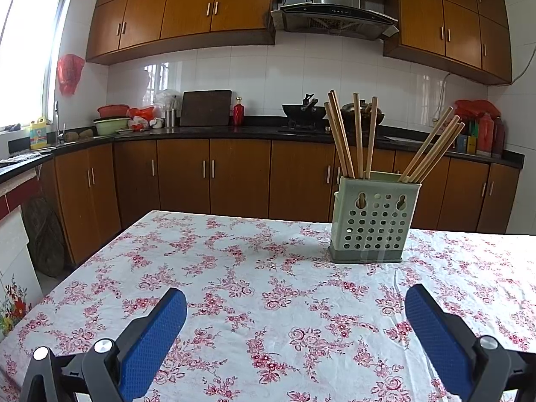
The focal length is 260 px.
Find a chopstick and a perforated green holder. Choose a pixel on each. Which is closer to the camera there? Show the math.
Chopstick: at (360, 169), depth ≈ 35.4 cm
Perforated green holder: at (372, 217), depth ≈ 39.0 cm
Compare the depths: 35.4 < 39.0
Closer: chopstick
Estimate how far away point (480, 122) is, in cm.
161.6
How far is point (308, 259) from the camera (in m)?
0.420
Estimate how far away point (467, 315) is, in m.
0.284
